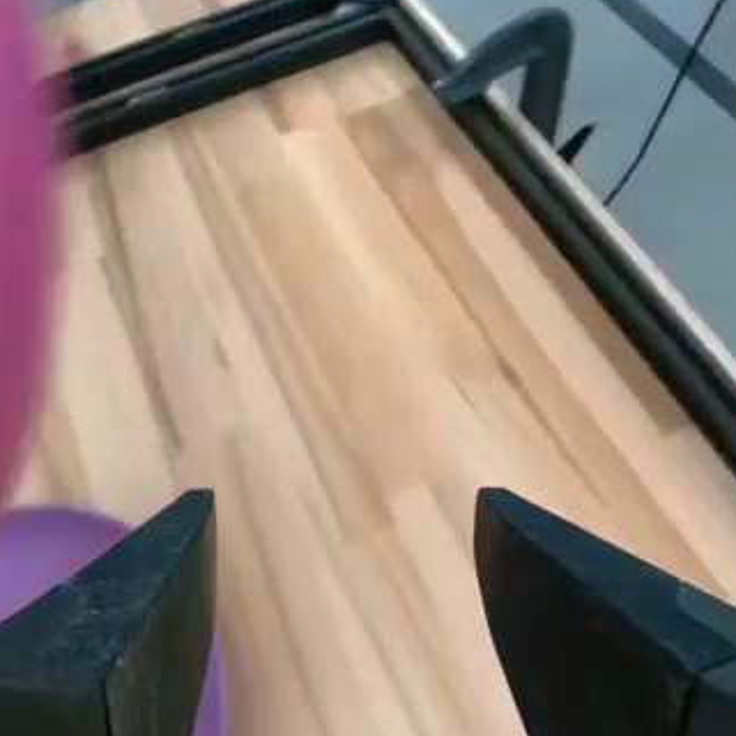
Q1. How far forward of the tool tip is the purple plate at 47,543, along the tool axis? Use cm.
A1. 22

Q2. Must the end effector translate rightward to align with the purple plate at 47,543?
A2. no

